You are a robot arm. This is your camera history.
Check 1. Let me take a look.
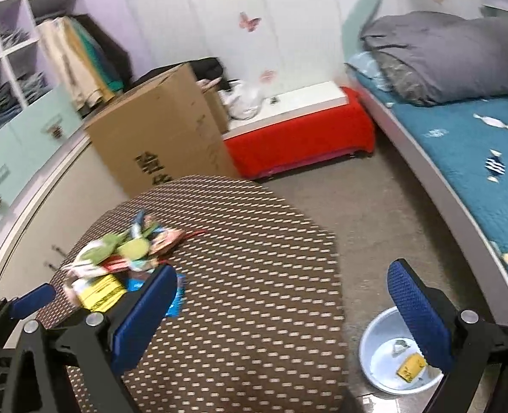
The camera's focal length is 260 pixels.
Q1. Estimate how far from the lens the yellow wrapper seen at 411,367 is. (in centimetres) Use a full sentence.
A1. The yellow wrapper seen at 411,367 appears at a camera distance of 58.7 cm.

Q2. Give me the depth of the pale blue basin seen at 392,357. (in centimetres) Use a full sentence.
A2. The pale blue basin seen at 392,357 is at a depth of 64.6 cm.

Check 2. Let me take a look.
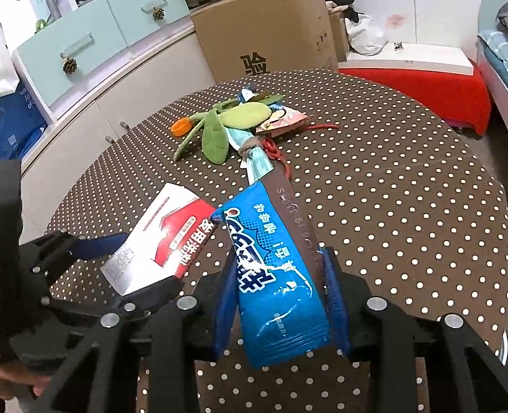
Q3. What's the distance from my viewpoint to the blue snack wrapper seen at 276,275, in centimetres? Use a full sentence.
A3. From where the picture was taken, the blue snack wrapper seen at 276,275 is about 9.6 cm away.

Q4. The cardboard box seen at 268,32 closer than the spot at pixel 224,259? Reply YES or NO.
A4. NO

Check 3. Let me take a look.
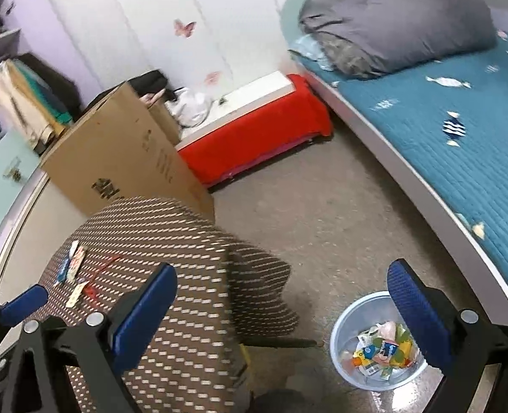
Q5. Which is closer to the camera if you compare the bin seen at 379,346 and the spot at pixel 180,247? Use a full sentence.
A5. Depth-wise, of the bin seen at 379,346 and the spot at pixel 180,247, the nearer is the spot at pixel 180,247.

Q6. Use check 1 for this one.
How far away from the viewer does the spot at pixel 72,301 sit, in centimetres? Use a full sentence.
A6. The distance from the camera to the spot at pixel 72,301 comes out to 31.3 cm.

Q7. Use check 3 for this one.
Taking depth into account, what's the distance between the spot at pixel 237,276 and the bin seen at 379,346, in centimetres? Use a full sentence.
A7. The vector from the spot at pixel 237,276 to the bin seen at 379,346 has a length of 62.3 cm.

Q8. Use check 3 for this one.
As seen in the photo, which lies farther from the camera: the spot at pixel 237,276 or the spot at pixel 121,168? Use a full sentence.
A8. Looking at the spot at pixel 237,276 and the spot at pixel 121,168, the one further back is the spot at pixel 121,168.

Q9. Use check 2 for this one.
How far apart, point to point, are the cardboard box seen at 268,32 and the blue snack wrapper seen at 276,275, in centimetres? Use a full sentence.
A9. The Euclidean distance from the cardboard box seen at 268,32 to the blue snack wrapper seen at 276,275 measures 90.9 cm.

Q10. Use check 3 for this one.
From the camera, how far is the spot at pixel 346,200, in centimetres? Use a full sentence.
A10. The distance from the camera to the spot at pixel 346,200 comes out to 109.7 cm.

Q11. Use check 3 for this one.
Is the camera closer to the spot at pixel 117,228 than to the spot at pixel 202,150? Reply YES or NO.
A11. YES

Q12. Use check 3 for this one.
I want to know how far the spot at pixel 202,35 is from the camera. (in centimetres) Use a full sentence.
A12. The distance from the camera to the spot at pixel 202,35 is 123.3 cm.

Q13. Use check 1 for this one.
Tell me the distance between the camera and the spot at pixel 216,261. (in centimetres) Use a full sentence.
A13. The spot at pixel 216,261 appears at a camera distance of 31.8 cm.

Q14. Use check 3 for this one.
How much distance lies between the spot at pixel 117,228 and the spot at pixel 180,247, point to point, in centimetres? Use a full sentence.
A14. The spot at pixel 117,228 and the spot at pixel 180,247 sit about 17.5 cm from each other.

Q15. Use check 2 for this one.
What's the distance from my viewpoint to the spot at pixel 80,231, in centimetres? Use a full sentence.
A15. The z-distance from the camera to the spot at pixel 80,231 is 29.0 cm.

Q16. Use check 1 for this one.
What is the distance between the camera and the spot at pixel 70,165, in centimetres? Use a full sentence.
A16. The spot at pixel 70,165 lies at roughly 85.8 cm from the camera.

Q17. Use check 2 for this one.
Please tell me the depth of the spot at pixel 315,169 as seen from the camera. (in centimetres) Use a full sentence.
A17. The spot at pixel 315,169 sits 22.1 cm from the camera.

